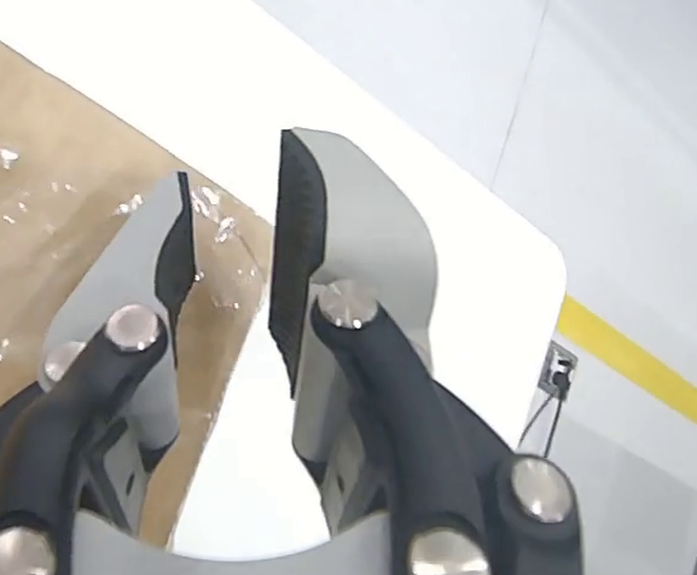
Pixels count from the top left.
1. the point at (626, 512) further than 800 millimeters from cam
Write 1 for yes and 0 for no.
1
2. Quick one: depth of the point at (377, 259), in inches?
3.9 inches
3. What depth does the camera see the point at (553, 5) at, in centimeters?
146.0 centimeters
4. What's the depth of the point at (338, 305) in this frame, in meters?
0.090 meters
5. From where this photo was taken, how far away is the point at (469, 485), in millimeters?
74 millimeters
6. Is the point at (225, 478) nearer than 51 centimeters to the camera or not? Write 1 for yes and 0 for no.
1
